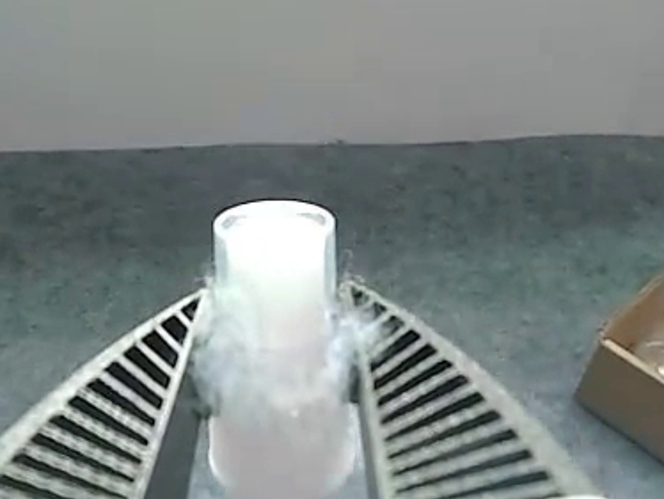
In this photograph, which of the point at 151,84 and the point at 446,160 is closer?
the point at 151,84

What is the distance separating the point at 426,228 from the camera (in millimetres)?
486

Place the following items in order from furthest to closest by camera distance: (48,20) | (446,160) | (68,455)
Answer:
(446,160) → (48,20) → (68,455)

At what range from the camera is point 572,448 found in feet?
1.234

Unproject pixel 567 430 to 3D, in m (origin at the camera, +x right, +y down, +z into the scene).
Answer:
(0.106, 0.082, 0.384)

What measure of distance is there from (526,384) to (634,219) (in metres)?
0.188

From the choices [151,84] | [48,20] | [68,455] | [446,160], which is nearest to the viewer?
[68,455]

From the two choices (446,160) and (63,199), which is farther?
(446,160)

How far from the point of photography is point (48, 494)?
9.0 cm

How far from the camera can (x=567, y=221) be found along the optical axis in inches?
20.45

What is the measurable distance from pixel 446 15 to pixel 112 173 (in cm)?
23.0

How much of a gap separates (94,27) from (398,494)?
40.3 centimetres

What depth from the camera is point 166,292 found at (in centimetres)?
40.6

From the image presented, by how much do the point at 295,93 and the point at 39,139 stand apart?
0.531 feet

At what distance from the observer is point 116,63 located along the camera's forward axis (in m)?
0.456

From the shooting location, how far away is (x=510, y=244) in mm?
490

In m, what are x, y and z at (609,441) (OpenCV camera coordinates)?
(0.125, 0.086, 0.384)

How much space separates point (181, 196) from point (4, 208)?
0.328 feet

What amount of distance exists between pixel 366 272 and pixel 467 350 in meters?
0.069

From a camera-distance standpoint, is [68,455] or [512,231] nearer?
[68,455]

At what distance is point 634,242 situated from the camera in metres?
0.513

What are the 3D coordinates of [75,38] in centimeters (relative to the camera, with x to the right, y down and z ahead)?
(-14.6, -12.0, 43.9)

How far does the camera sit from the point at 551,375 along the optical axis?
410 millimetres
